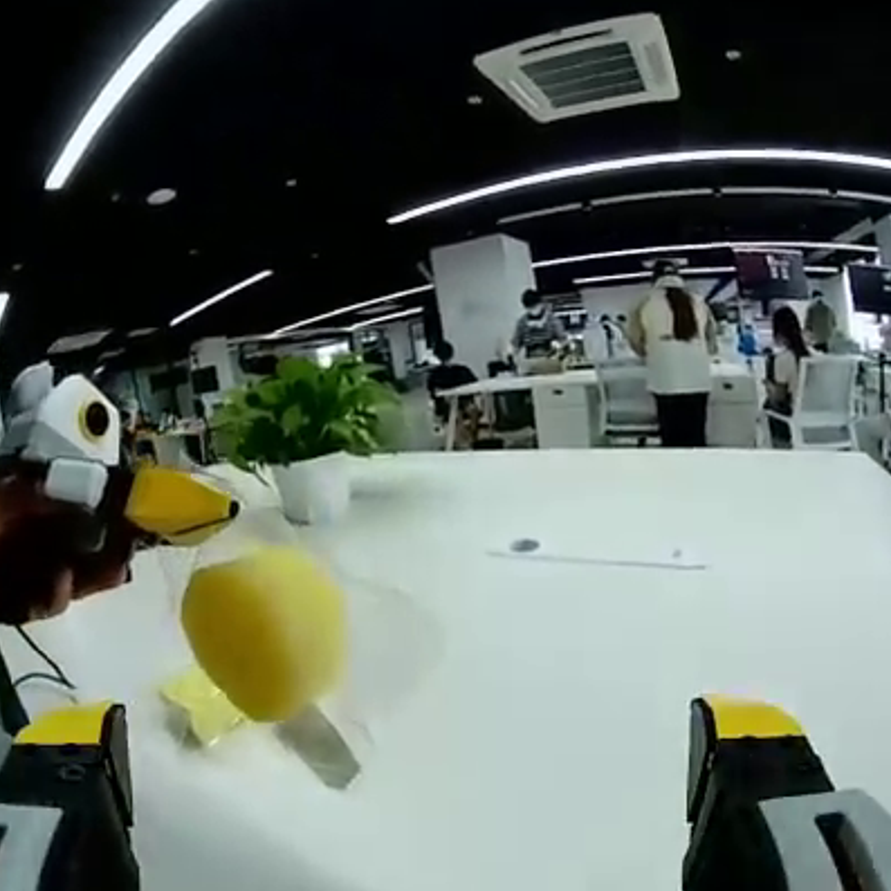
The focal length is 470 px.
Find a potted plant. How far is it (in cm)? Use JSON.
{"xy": [295, 425], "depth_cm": 79.6}
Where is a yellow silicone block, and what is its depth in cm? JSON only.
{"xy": [263, 616], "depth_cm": 17.1}
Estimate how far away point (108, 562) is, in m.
0.214
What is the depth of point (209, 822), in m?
0.264
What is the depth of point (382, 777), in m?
0.302
